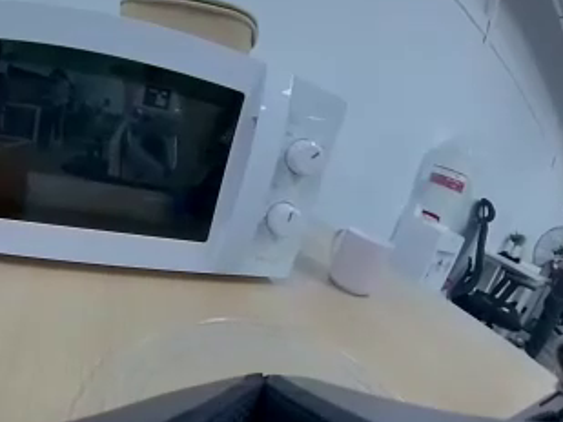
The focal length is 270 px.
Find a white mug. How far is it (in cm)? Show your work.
Location: (358, 255)
Endpoints: (332, 252), (379, 271)
Size in the image = √((379 − 332)² + (271 − 252)²) = 51 px
True size ≈ 8.1 cm
Depth = focal length × true size / size in the image = 270 × 8.1 / 51 = 42.9 cm
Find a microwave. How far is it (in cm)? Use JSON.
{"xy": [77, 135], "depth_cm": 22.0}
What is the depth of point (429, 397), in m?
0.237
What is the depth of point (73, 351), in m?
0.179
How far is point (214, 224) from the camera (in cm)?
30.5
